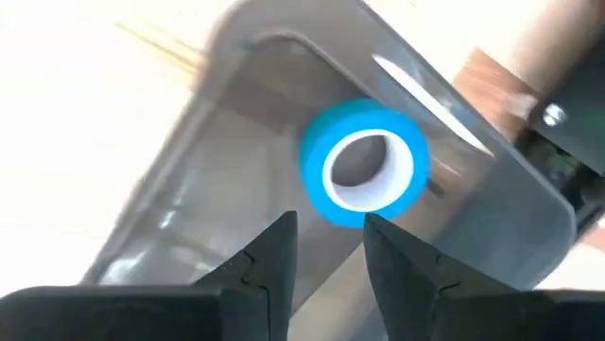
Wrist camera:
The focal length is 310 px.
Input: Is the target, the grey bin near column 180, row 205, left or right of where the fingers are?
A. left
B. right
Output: A.
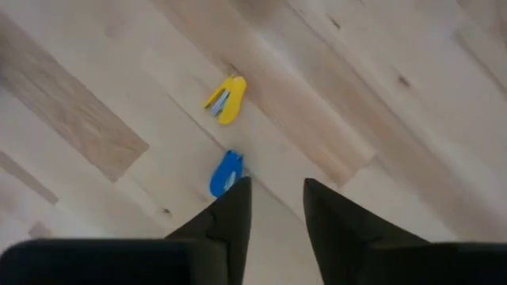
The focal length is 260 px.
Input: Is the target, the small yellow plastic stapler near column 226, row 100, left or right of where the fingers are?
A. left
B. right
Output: A.
